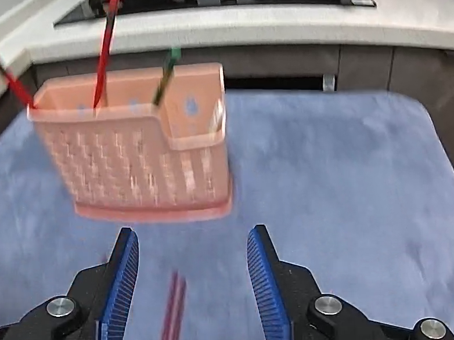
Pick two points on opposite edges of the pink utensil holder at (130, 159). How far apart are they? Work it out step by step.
Actual size ≈ 16.2 cm
Edge pixels: (123, 71), (134, 221)
Apparent size = √((134 - 123)² + (221 - 71)²) = 150 px
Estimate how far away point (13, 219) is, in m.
0.41
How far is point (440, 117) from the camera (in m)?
0.71
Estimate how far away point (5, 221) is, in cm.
41.2
